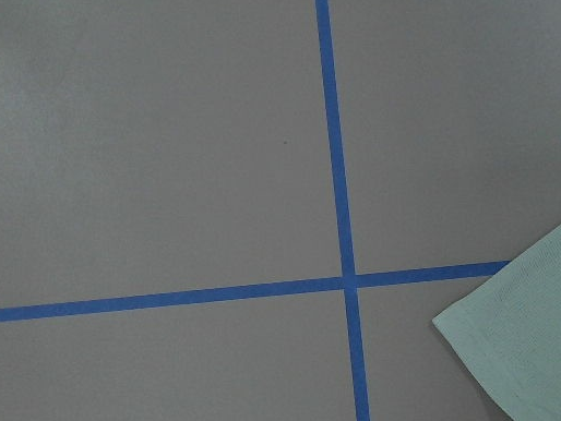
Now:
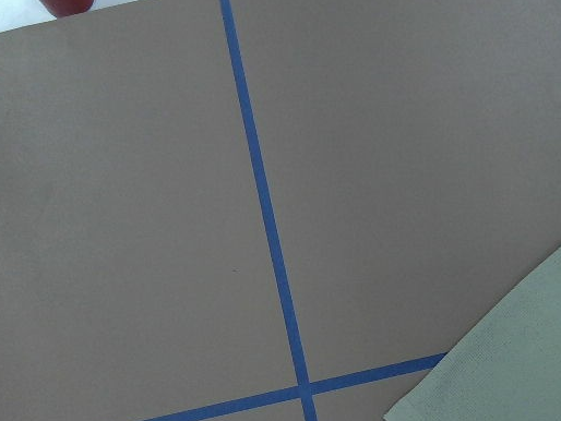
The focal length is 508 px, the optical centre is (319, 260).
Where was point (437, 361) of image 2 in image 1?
[498, 268]
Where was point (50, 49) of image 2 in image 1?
out of view
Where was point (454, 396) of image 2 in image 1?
[512, 307]
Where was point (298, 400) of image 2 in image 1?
[340, 292]
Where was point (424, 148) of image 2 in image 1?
[515, 30]
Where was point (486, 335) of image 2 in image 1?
[556, 246]
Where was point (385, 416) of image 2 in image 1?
[434, 319]
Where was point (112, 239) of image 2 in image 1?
[151, 91]
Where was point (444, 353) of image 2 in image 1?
[508, 261]
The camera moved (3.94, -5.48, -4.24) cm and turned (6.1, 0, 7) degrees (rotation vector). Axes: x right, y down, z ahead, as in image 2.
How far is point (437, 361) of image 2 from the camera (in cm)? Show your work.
Match in image 1: (498, 268)
Lens distortion: small
Corrected for the turn = (498, 268) rotated by (-6.1, 0, -7) degrees = (502, 300)
Parallax in x = 502 − 437 = 65 px
Pixels from centre = 502 − 319 = 183 px
Depth = (focal length × move right − pixels from centre × move ahead) ÷ parallax = (508 × 3.94 − 183 × (-4.24)) ÷ 65 = (2001.52 − (-775.92)) ÷ 65 = 2777.44 ÷ 65 = 42.7 cm
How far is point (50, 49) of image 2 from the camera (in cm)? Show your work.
Match in image 1: out of view, so can't triangulate
Estimated depth ≈ 49.4 cm
